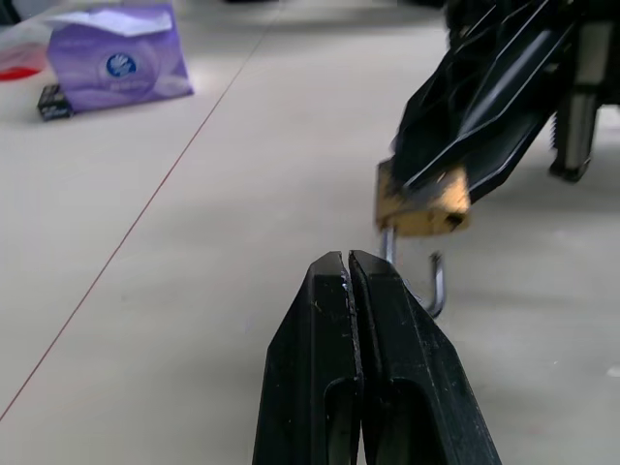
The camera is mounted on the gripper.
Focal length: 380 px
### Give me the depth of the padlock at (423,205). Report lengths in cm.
9.0

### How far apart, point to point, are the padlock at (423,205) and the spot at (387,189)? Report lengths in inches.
0.4

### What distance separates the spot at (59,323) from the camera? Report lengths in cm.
20.0

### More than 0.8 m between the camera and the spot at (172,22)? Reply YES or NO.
NO

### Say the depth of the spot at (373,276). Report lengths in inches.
3.1

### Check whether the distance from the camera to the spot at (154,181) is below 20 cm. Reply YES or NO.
NO

